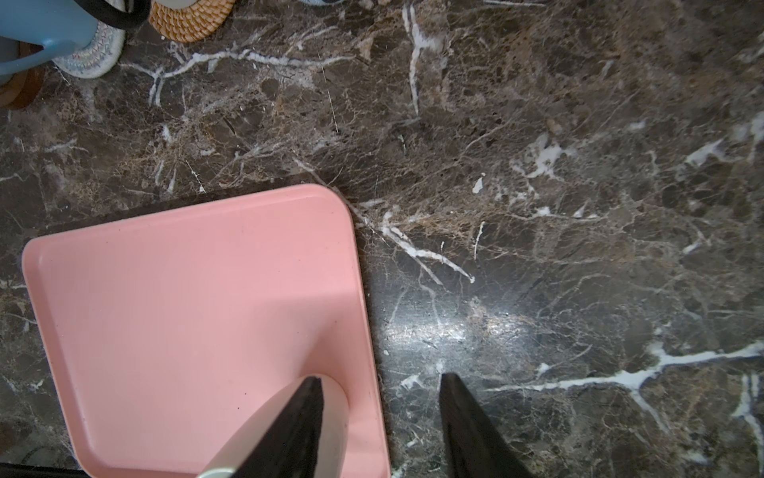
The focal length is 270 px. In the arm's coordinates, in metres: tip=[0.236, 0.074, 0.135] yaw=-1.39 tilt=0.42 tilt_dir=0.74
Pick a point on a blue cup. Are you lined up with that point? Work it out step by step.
Blue cup: at (65, 32)
Going straight down, the gripper lands at: (415, 284)
Offset right in the image ≈ -0.291 m
Offset up in the image ≈ 0.195 m
Image right, in the arm's axes = (cos(yaw), sin(yaw)) = (cos(-1.39), sin(-1.39)) = (0.180, -0.984)
Image up, in the arm's axes = (-sin(yaw), cos(yaw)) = (0.984, 0.180)
Move = offset right × image right + offset up × image up = -0.291 × (0.180, -0.984) + 0.195 × (0.984, 0.180) = (0.140, 0.321) m
Target = tip + move = (0.236, 0.074) + (0.140, 0.321) = (0.376, 0.395) m
Distance to move = √(0.140² + 0.321²) = 0.350 m
Lined up (within 0.02 m)? 0.350 ≥ 0.02, so no
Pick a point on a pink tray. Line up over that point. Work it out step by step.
Pink tray: at (203, 302)
Going straight down, the gripper lands at: (415, 284)
Offset right in the image ≈ -0.205 m
Offset up in the image ≈ -0.028 m
Image right, in the arm's axes = (cos(yaw), sin(yaw)) = (cos(-1.39), sin(-1.39)) = (0.180, -0.984)
Image up, in the arm's axes = (-sin(yaw), cos(yaw)) = (0.984, 0.180)
Move = offset right × image right + offset up × image up = -0.205 × (0.180, -0.984) + (-0.028) × (0.984, 0.180) = (-0.064, 0.197) m
Target = tip + move = (0.236, 0.074) + (-0.064, 0.197) = (0.172, 0.271) m
Distance to move = √((-0.064)² + 0.197²) = 0.207 m
Lined up before the move (within 0.02 m)? 0.207 ≥ 0.02, so no
